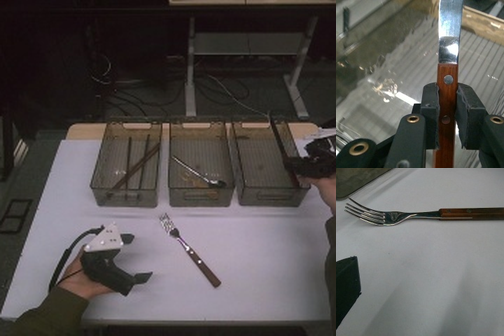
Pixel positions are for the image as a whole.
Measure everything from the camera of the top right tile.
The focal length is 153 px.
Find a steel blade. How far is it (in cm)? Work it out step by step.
Position in the image: (450, 21)
Opposite edges: (439, 31), (460, 31)
Size in the image = 460 - 439 = 21 px
Real size ≈ 1.2 cm
Distance from the camera = focal length * real size / size in the image = 153 * 1.2 / 21 = 8.7 cm
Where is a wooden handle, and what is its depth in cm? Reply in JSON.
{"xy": [446, 101], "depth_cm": 8.9}
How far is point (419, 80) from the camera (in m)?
0.22
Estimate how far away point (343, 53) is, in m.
0.17
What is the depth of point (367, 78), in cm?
21.8
